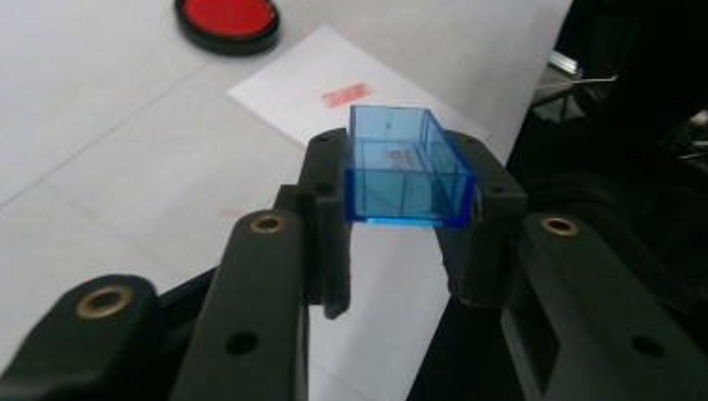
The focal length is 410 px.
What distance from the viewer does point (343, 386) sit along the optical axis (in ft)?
0.588

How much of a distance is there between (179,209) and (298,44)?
15.3 cm

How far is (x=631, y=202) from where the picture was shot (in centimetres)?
31.4

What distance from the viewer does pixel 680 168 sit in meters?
0.358

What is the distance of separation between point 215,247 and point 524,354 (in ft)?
0.520

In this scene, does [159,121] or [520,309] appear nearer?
[520,309]

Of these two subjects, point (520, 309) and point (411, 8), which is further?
point (411, 8)

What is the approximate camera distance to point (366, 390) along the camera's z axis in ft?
0.593

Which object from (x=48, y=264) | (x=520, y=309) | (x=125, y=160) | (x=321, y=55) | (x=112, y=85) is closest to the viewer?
(x=520, y=309)

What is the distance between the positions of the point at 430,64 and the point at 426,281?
18.2cm

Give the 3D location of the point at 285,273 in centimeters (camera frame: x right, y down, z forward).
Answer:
(-1.1, 1.2, 6.6)

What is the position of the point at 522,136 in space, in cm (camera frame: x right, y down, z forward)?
(14.6, -5.5, 35.1)

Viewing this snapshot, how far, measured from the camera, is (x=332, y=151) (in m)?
0.102

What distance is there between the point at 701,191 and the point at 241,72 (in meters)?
0.363

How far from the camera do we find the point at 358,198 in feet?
0.295

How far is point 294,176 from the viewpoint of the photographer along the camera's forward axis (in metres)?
0.233

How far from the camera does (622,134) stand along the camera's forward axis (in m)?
0.365

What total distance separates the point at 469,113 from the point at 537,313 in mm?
241

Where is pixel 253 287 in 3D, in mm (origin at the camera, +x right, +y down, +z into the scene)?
(-15, 13, 63)

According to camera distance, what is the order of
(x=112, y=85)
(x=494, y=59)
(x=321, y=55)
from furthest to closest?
(x=494, y=59) → (x=321, y=55) → (x=112, y=85)

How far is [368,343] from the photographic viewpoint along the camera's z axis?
0.192 meters

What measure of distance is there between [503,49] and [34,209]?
35.3 cm

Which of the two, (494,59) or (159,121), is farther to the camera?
(494,59)
